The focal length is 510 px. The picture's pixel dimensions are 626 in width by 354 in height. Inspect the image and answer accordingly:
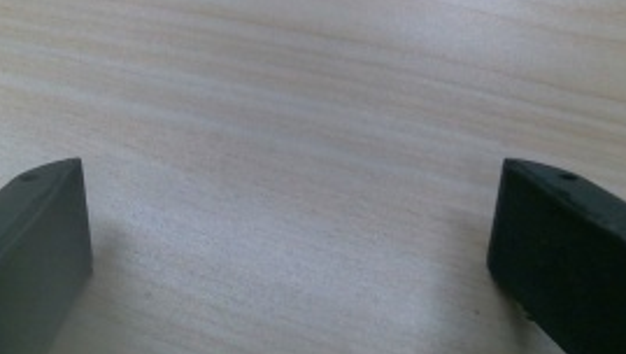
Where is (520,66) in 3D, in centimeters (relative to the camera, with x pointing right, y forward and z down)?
(5.4, 14.1, -2.9)

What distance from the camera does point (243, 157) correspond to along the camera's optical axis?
118 mm

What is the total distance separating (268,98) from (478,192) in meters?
0.054

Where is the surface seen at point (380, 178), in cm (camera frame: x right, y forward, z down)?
(1.5, 12.1, 0.0)

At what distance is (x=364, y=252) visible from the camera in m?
0.113

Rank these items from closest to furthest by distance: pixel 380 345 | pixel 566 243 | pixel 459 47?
pixel 566 243
pixel 380 345
pixel 459 47

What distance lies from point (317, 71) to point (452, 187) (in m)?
0.044

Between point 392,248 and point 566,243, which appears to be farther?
point 392,248

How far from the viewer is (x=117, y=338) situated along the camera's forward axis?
97 millimetres

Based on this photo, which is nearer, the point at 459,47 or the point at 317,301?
the point at 317,301

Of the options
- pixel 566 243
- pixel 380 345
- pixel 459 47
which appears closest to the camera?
pixel 566 243

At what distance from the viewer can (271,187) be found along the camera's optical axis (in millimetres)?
116

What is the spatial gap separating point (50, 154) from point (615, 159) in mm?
135

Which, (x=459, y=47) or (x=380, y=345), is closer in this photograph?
(x=380, y=345)

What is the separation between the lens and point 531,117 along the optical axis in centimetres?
13.4

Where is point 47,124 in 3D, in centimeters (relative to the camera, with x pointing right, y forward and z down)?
(-6.4, 11.5, -1.3)

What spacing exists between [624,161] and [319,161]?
0.074 m

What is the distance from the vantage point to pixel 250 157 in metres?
0.119

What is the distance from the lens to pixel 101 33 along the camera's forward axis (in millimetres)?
128

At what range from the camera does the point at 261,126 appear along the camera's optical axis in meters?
0.123

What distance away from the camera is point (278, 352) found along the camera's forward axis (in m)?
0.101

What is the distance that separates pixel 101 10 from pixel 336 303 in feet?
0.324

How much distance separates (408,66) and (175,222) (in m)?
0.073
